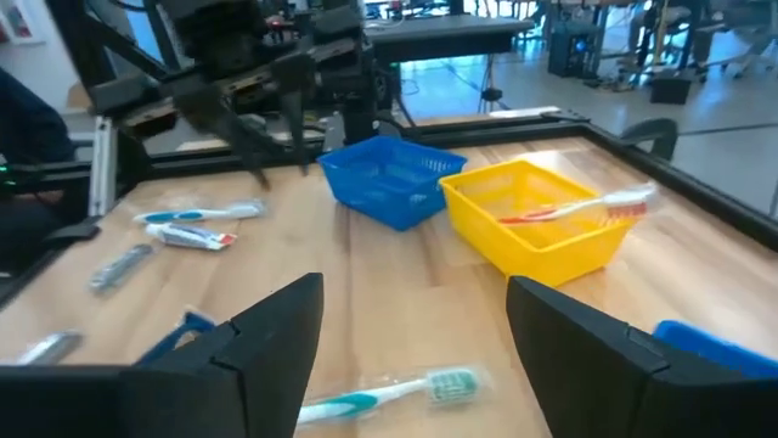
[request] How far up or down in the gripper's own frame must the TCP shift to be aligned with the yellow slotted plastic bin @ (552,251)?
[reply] 6.9 centimeters down.
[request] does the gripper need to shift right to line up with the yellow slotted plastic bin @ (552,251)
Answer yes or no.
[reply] Yes.
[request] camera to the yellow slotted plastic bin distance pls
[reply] 29.6 centimeters.
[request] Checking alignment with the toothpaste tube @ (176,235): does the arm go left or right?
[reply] Left.
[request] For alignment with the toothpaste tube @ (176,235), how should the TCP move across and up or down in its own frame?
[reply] 24.5 centimeters left, then 11.4 centimeters down.
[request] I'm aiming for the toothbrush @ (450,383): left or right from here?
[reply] Right.
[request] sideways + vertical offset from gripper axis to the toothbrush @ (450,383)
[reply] 3.1 centimeters right, then 13.0 centimeters down.
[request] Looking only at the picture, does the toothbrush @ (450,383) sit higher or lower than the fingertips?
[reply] Lower.
